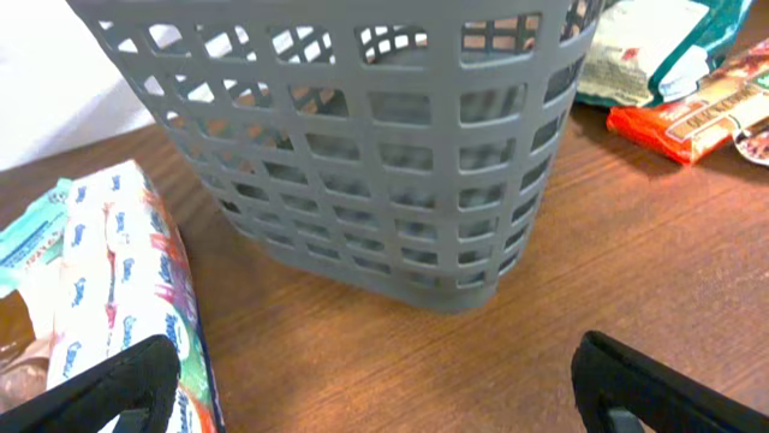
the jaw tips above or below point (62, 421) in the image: above
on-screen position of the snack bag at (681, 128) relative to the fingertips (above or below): above
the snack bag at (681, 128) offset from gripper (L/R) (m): 0.259 to the right
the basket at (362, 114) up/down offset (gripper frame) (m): 0.041 up
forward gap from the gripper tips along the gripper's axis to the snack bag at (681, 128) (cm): 26.7
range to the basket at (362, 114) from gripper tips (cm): 9.4
